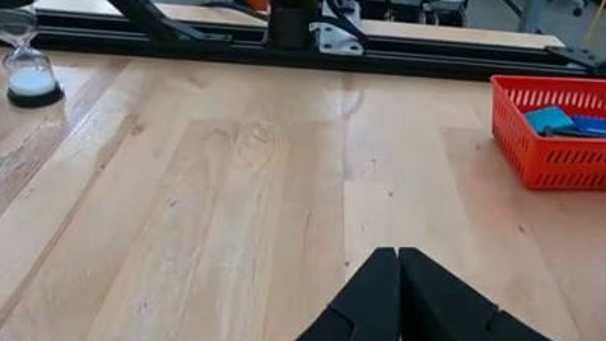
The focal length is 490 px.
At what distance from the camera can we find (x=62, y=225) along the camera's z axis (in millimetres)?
347

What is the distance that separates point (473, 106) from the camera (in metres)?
0.508

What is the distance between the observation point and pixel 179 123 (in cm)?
46.1

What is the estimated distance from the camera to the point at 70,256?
0.323 m

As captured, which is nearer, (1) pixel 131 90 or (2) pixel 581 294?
(2) pixel 581 294

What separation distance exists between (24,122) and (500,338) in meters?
0.483

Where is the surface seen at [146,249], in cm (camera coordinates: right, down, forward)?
(-10.1, 5.1, 32.9)

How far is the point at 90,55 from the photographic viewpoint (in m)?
0.580

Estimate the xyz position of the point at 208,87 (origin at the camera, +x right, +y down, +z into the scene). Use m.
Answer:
(-0.096, -0.086, 0.524)

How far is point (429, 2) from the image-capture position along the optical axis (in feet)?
6.558

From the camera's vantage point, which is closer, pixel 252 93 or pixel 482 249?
pixel 482 249

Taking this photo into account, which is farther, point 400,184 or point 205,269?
point 400,184

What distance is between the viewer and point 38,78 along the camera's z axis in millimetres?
477

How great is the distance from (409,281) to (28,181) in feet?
1.233

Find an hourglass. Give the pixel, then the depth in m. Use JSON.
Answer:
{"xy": [34, 59], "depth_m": 0.476}

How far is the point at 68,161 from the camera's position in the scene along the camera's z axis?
409 mm

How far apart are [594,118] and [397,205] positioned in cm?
22.1

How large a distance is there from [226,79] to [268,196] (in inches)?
8.25
